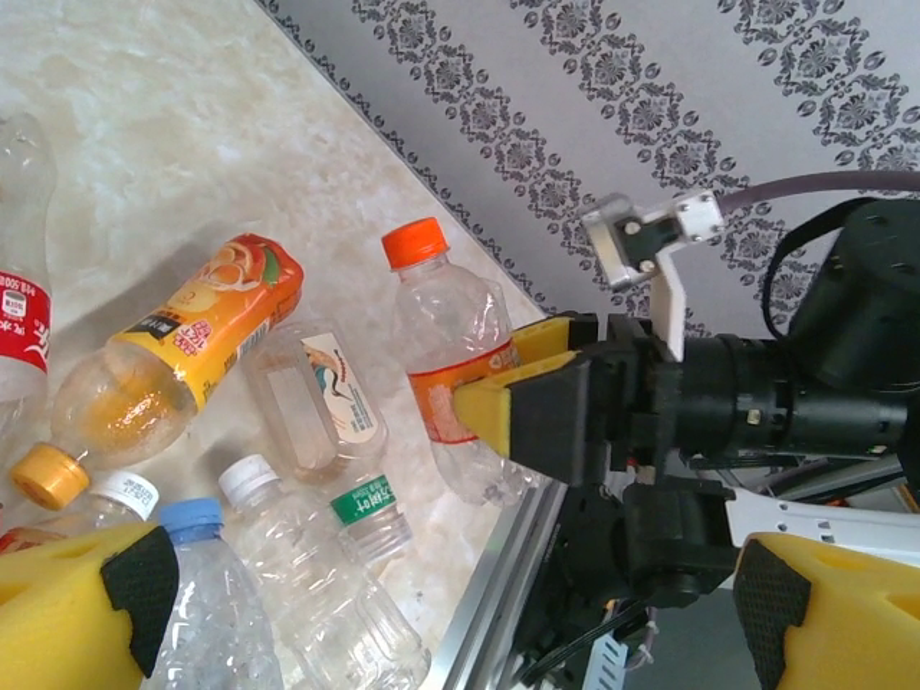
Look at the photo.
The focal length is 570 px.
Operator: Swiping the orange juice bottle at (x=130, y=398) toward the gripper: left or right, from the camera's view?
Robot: right
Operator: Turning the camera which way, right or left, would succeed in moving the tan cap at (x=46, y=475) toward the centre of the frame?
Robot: left
